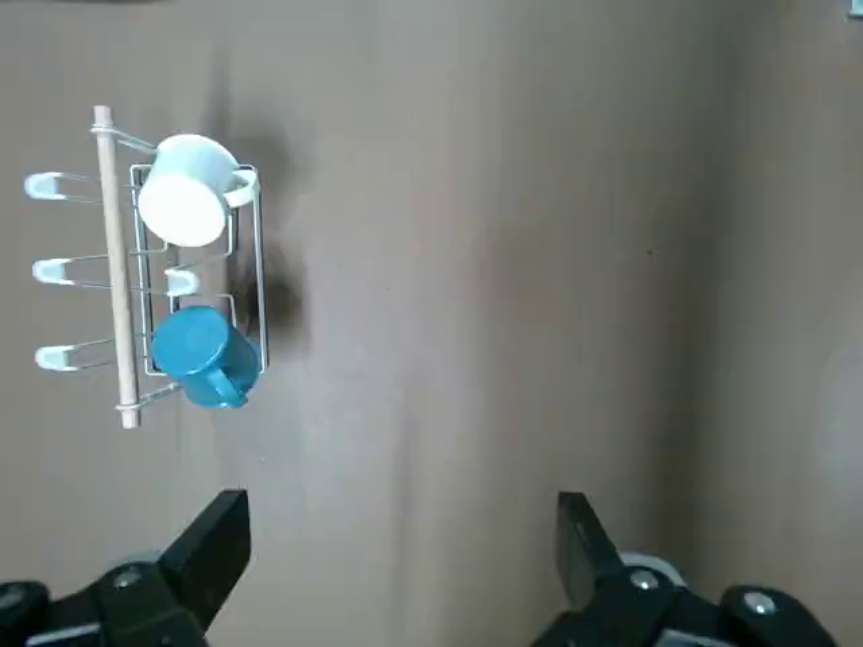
**Give me the in-plane correction for aiming the gripper at the white cup at 192,189. [centimetres] A rough figure will do. Return JSON. Count right and down as positive.**
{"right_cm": -18, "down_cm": -13}

**how far is the blue cup at 205,356 off the gripper centerline, left or right (centimetres)? A rough figure will do. Return JSON. Positive means right.**
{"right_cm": -18}

**how far do I still have to push forward to be even with the rack at 117,268
[centimetres] A rough figure will do. Return JSON.**
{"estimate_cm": 25}

